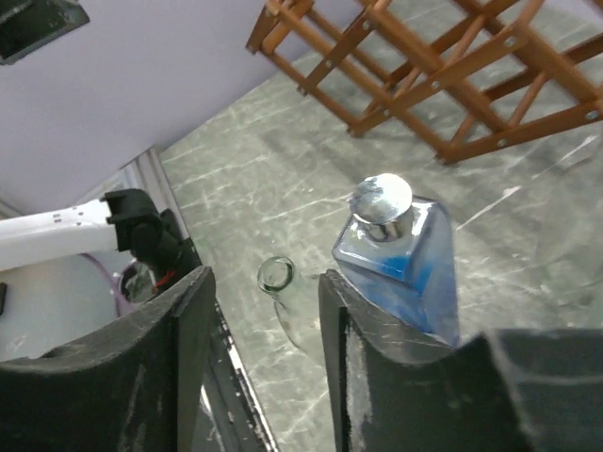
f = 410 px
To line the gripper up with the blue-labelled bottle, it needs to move 3 in right.
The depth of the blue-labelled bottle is 10 in.
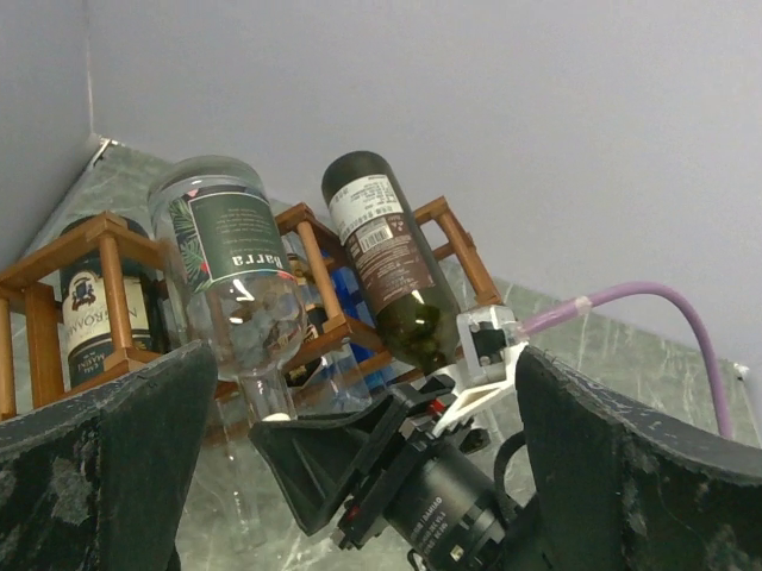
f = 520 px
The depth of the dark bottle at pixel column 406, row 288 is 17 in.
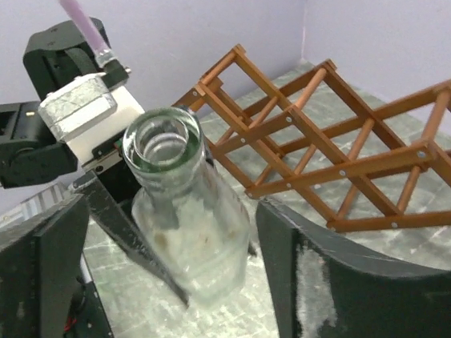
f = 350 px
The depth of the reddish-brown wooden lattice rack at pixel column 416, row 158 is 15 in.
